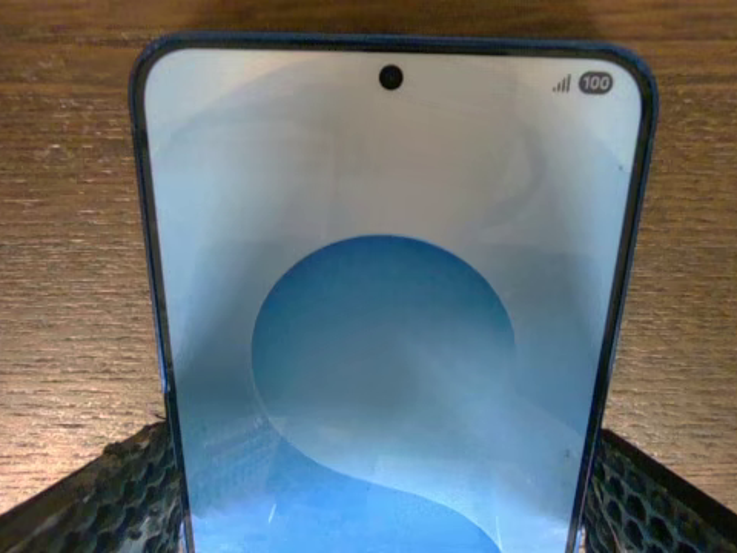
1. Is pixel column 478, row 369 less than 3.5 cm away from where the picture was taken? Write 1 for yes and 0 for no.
0
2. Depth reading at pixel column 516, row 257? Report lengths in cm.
Around 7.4 cm
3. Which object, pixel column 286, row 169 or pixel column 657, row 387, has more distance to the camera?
Pixel column 657, row 387
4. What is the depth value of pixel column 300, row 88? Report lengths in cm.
Around 6.8 cm
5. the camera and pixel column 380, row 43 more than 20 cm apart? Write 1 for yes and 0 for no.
0
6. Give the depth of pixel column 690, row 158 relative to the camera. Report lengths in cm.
Around 8.1 cm
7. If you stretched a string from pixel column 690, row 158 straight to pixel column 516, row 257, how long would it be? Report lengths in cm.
Around 3.7 cm
